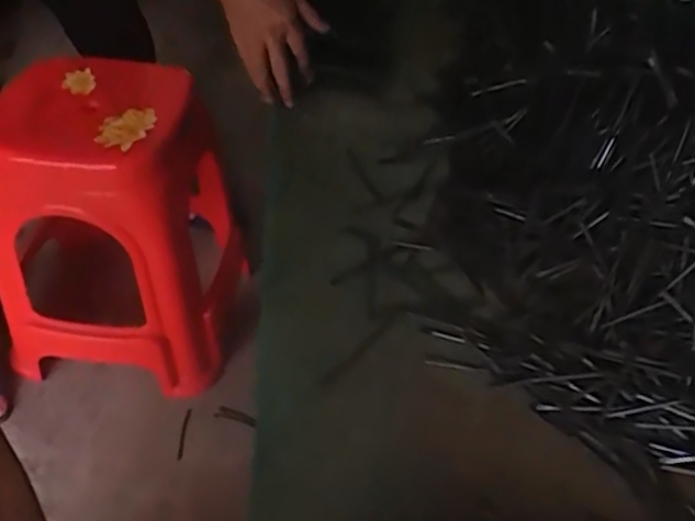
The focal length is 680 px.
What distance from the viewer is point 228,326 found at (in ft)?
4.696

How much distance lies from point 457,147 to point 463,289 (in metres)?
0.210

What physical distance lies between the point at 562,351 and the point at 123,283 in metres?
1.009

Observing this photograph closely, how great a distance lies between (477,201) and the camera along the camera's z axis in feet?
2.232

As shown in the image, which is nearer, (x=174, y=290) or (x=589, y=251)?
(x=589, y=251)

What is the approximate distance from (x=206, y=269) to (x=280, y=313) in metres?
0.865

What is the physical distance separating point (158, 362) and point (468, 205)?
0.695 meters

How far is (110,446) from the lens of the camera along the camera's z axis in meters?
1.147

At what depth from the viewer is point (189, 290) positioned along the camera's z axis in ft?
3.699

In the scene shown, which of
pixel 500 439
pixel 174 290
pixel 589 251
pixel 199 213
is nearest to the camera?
pixel 500 439

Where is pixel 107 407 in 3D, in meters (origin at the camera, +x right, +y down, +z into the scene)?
(-0.419, 0.256, 1.175)

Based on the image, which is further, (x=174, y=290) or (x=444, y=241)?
(x=174, y=290)

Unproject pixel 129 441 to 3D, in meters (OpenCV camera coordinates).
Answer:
(-0.375, 0.311, 1.157)

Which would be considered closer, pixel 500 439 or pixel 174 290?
pixel 500 439

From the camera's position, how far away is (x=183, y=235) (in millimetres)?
1124

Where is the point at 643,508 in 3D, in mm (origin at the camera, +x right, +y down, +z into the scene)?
(202, 169, 467)

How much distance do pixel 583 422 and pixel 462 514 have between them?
12.2cm

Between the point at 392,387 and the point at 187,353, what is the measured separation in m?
0.705

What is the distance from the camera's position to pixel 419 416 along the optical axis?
1.713 ft

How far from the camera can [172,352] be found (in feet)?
3.776

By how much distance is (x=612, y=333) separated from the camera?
0.545 meters

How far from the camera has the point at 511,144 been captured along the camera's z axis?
0.692m

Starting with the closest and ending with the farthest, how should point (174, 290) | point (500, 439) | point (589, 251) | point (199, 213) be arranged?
point (500, 439), point (589, 251), point (174, 290), point (199, 213)
